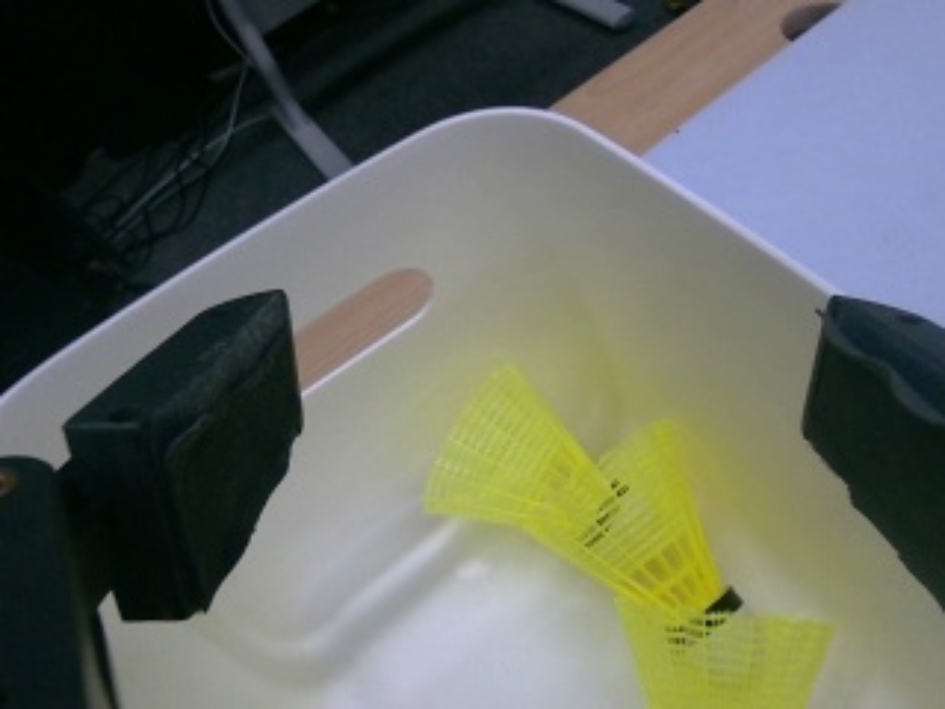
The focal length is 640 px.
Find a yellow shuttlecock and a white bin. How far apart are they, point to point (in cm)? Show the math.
Yellow shuttlecock: at (719, 657), depth ≈ 19.8 cm
White bin: at (388, 607), depth ≈ 25.4 cm
Gap across the image ≈ 11.3 cm
Depth gap = 25.4 − 19.8 = 5.6 cm
Distance = √(gap across the image² + depth gap²) = √(11.3² + 5.6²) = 12.6 cm
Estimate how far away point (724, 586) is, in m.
0.216
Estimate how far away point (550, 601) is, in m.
0.244
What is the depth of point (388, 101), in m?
1.598
